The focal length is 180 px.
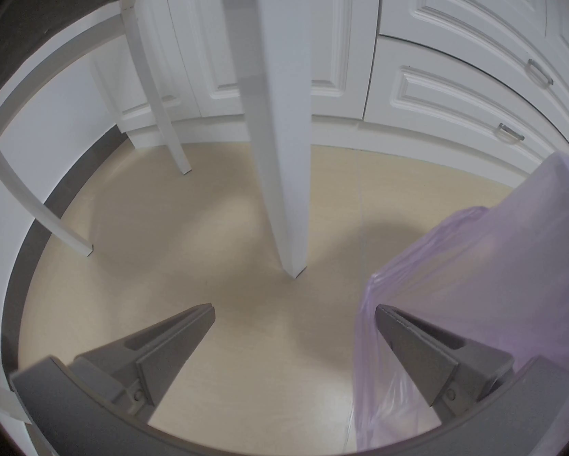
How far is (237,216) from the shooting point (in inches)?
12.43

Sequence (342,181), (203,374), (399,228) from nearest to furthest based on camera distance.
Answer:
(203,374), (399,228), (342,181)

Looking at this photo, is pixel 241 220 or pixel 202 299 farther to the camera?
pixel 241 220

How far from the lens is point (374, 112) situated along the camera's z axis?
30.7cm

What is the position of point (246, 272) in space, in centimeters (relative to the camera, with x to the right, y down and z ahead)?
(-5.7, 6.5, 25.7)

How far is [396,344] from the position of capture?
6.5 cm

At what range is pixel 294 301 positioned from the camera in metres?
0.229

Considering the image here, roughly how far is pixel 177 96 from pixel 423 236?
635mm

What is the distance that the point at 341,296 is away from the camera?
0.226m

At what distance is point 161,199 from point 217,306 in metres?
0.290

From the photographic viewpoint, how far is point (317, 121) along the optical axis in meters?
0.365

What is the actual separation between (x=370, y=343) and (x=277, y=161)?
23.7 centimetres

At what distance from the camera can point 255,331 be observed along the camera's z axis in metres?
0.212

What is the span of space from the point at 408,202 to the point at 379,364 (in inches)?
11.37

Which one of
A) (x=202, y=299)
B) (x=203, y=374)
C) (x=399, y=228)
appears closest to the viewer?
(x=203, y=374)

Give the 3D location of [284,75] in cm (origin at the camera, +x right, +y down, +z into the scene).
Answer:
(-0.1, -5.9, 5.5)

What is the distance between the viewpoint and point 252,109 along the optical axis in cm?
7.1

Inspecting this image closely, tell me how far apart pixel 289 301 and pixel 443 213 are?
34.7 centimetres

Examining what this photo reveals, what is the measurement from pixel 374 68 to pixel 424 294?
15.68 inches

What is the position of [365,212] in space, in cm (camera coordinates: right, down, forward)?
(14.6, -2.8, 29.9)

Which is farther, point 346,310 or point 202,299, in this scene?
point 202,299

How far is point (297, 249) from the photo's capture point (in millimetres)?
182

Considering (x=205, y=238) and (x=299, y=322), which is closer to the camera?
(x=299, y=322)
